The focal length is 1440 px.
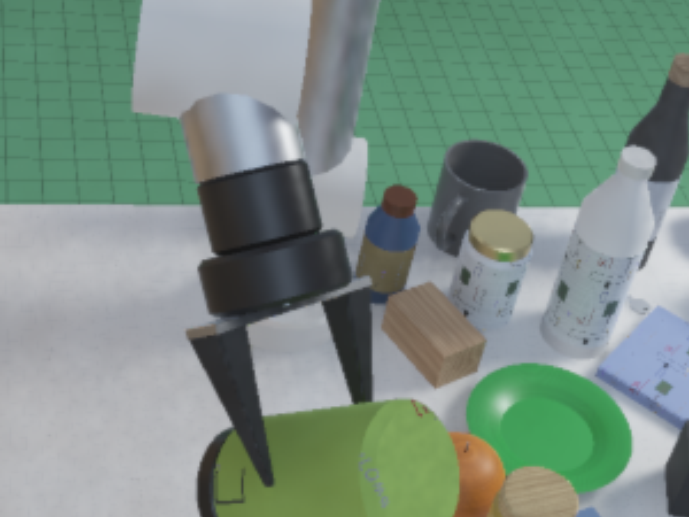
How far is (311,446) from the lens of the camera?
0.786 metres

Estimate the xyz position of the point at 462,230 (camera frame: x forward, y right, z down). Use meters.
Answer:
(1.358, 0.112, -0.026)

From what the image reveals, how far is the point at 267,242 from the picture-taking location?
79.1 cm

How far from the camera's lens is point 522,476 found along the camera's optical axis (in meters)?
1.007

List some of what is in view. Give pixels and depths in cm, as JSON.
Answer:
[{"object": "bottle", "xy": [389, 244], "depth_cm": 126.6}]

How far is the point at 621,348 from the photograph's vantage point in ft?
4.274

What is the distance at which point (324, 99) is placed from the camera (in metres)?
1.108

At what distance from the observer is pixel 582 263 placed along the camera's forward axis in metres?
1.237

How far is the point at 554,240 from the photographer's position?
4.674 ft

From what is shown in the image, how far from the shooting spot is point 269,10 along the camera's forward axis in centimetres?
78.4
